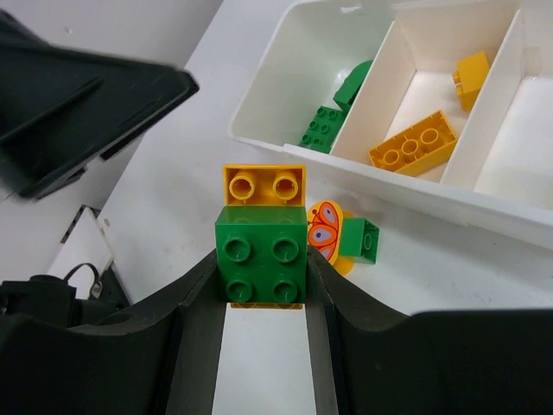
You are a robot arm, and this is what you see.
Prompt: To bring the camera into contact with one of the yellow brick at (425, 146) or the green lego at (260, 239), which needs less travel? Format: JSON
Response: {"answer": "the green lego"}

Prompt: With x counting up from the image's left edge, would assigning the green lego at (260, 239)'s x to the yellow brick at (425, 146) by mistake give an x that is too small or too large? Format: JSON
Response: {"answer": "too small"}

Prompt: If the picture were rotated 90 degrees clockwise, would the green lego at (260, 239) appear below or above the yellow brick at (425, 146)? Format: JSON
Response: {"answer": "above"}

